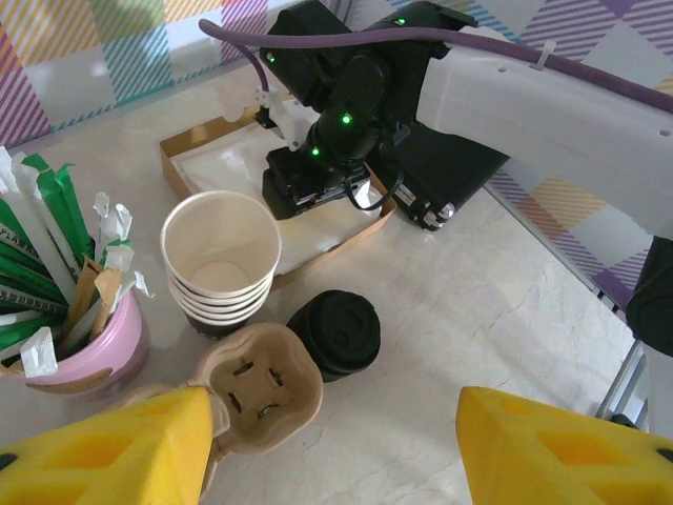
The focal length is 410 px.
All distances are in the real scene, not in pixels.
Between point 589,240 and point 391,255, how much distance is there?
0.359 metres

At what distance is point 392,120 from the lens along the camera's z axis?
304mm

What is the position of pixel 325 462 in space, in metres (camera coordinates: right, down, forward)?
(-0.005, 0.214, 0.422)

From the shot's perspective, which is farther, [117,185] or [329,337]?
[117,185]

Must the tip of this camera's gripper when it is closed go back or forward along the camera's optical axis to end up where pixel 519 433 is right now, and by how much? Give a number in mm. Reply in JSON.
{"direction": "back", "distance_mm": 24}

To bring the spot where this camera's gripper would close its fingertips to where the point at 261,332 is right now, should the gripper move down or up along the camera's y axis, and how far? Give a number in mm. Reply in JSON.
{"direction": "down", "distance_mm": 40}

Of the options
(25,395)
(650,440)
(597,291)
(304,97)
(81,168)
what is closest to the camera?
(650,440)

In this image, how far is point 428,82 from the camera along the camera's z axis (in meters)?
0.266

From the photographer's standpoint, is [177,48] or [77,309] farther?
[177,48]

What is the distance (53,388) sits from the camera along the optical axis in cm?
31.2

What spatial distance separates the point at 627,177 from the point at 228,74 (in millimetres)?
565

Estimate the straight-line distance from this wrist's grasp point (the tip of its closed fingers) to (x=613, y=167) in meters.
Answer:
0.231

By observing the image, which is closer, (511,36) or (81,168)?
(81,168)

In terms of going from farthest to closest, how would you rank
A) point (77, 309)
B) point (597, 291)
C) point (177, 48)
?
point (597, 291)
point (177, 48)
point (77, 309)

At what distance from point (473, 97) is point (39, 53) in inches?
18.22

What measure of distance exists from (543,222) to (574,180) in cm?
50.3

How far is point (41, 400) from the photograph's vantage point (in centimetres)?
38.2

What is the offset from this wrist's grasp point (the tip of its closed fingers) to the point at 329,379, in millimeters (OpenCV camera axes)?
(-2, 98, 346)

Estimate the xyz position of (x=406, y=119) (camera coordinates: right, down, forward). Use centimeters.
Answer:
(5.4, -9.5, 29.3)

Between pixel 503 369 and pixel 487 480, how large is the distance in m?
0.496

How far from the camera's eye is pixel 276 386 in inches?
16.19

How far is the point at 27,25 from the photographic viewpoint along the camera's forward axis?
41.7 cm

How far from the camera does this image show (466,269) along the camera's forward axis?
579 mm

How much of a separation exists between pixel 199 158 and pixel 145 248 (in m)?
0.125

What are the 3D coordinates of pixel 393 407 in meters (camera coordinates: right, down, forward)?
(0.072, 0.174, 0.466)

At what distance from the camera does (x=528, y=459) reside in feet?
0.204

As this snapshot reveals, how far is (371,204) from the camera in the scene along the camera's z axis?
50.0 centimetres
